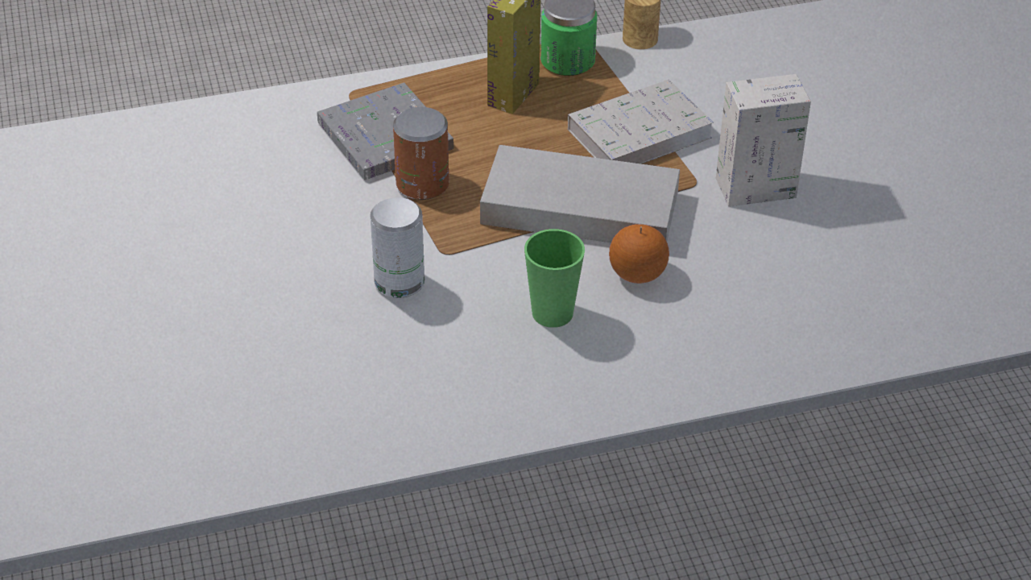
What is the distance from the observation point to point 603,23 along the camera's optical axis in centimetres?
385.6

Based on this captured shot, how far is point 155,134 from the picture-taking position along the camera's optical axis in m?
2.578

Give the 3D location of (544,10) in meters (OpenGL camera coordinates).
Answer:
(0.043, 0.410, -2.633)

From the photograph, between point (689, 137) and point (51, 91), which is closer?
point (689, 137)

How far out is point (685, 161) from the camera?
2.542m

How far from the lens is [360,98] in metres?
2.605

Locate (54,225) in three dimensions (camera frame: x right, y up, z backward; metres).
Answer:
(-0.624, 0.087, -2.432)

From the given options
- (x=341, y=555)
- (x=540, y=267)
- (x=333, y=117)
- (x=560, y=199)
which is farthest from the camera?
(x=341, y=555)

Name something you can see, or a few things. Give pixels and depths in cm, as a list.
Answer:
- book (640, 125): 255.2 cm

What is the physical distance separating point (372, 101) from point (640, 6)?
0.430m

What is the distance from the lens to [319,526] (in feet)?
9.345

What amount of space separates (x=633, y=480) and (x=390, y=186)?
28.41 inches

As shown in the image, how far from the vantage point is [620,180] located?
244.4 centimetres

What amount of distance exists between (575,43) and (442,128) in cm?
32.5

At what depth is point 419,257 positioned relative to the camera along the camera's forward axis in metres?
2.301

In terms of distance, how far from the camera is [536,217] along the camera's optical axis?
240.8 centimetres

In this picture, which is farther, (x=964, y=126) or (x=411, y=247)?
(x=964, y=126)

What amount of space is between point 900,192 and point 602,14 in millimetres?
1500
